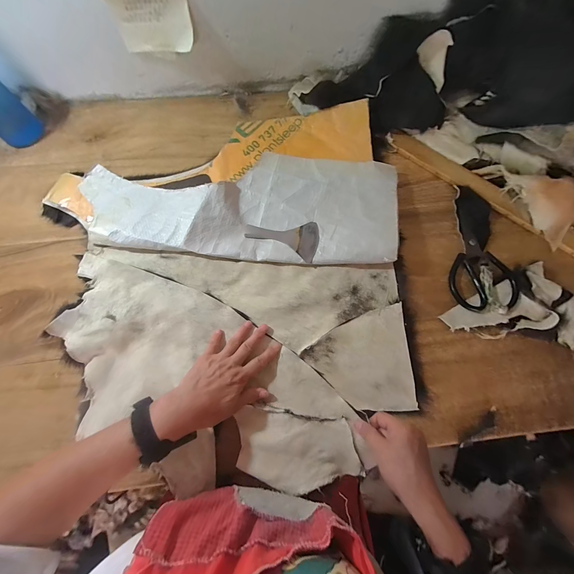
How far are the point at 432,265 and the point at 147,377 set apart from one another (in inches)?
21.44

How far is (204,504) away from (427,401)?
0.350 metres

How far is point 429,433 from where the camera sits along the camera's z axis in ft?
1.349

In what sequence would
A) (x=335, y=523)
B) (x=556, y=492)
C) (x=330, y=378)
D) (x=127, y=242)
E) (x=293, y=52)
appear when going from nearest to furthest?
(x=335, y=523), (x=330, y=378), (x=127, y=242), (x=293, y=52), (x=556, y=492)

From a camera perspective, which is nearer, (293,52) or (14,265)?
(14,265)

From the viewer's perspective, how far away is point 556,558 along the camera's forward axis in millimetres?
1148

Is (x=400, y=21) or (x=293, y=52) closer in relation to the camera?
(x=400, y=21)

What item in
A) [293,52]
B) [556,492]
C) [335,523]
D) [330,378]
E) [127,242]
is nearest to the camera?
[335,523]

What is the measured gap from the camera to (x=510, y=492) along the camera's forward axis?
122.7 cm

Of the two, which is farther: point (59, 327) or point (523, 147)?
point (523, 147)

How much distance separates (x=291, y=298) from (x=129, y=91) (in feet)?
2.008

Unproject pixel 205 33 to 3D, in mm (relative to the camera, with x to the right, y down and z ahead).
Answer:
(-158, -493, 503)

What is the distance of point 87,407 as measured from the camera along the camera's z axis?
15.80 inches

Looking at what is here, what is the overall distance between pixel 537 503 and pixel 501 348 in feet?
4.598

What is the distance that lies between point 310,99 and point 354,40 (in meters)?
0.164

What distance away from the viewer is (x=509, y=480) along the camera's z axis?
48.34 inches

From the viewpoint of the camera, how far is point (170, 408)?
0.327 metres

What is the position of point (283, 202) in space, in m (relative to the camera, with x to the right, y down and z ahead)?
(-0.007, -0.169, 0.518)

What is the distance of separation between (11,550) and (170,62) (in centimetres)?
76.7

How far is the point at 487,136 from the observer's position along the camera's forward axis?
0.520 meters

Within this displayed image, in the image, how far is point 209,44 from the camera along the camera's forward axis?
0.520 m

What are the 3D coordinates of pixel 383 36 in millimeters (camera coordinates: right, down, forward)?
(192, -497, 514)

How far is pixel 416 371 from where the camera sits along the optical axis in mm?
438
